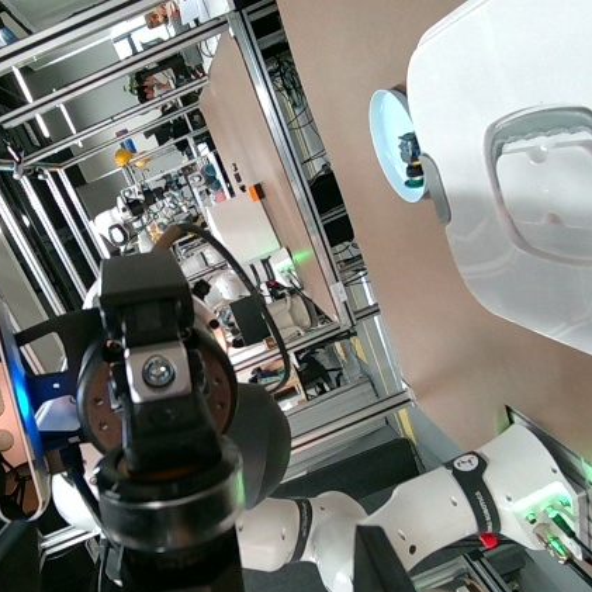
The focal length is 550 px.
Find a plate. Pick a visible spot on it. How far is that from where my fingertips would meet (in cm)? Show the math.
Where the fingertips would meet: at (201, 537), depth ≈ 16.4 cm
Plate: at (388, 113), depth ≈ 86.0 cm
Forward = object depth − fingertip depth = 86.0 − 16.4 = 69.6 cm
Right of the fingertips ≈ 25.2 cm
Down from the fingertips ≈ -42.0 cm
Distance = √(forward² + right² + down²) = √(69.6² + 25.2² + (-42.0)²) = 85.1 cm
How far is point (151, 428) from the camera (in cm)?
19.3
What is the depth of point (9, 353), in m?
0.261
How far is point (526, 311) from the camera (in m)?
0.410
